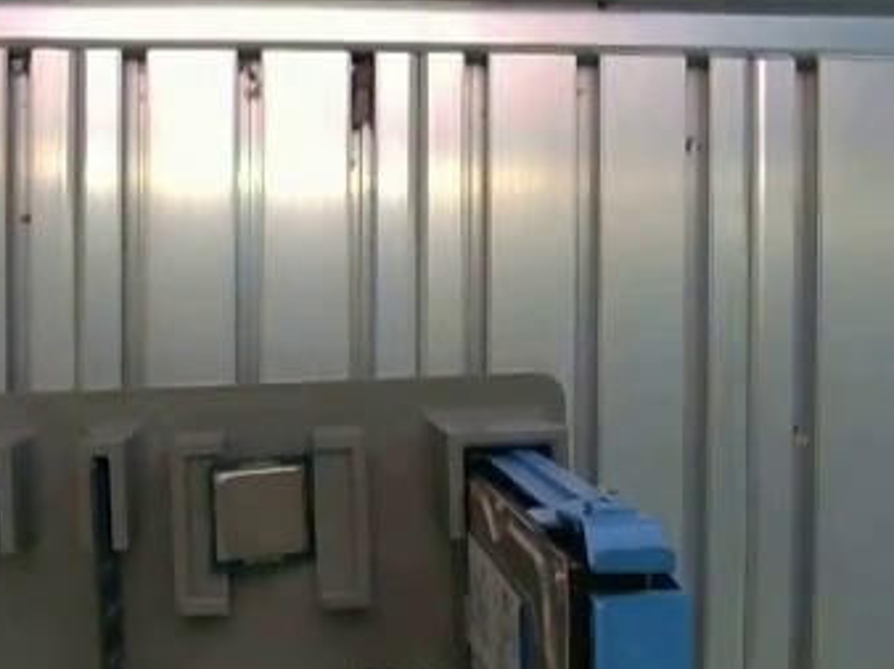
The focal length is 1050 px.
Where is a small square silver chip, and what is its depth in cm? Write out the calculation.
Location: (260, 514)
Edges: (260, 464), (260, 564)
Size in the image = 564 - 464 = 100 px
Real size ~ 3.4 cm
Depth = focal length * real size / size in the image = 1050 * 3.4 / 100 = 35.7 cm
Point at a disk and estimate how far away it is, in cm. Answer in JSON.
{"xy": [525, 604], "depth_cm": 25.1}
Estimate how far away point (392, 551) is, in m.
0.360
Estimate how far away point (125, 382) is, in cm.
36.6
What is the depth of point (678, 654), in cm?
21.2
